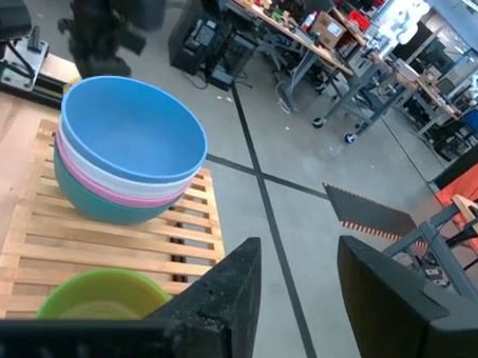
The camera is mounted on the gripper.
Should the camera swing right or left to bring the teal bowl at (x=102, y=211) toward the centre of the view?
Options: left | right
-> left
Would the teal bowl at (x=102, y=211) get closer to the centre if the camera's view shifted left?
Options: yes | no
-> yes
